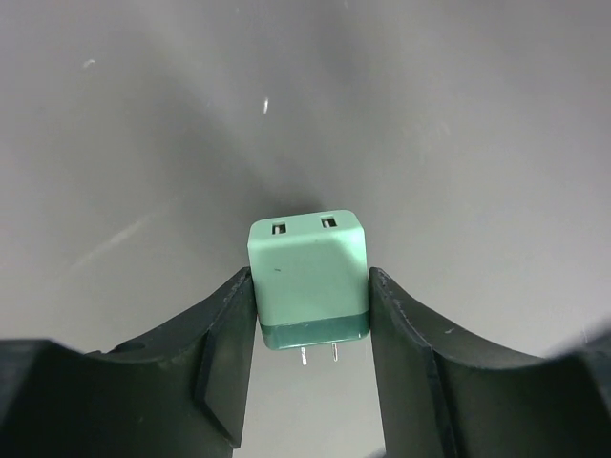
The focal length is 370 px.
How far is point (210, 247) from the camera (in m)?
0.169
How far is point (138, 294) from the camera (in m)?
0.172
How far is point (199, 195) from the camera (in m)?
0.161
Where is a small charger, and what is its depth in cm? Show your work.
Pixel: (308, 258)
Endpoints: (303, 215), (317, 344)
Span in pixels = √((317 − 303)² + (344 − 215)²) = 130 px
Real span ≈ 4.8 cm
Depth = focal length × real span ÷ span in pixels = 370 × 4.8 ÷ 130 = 13.7 cm
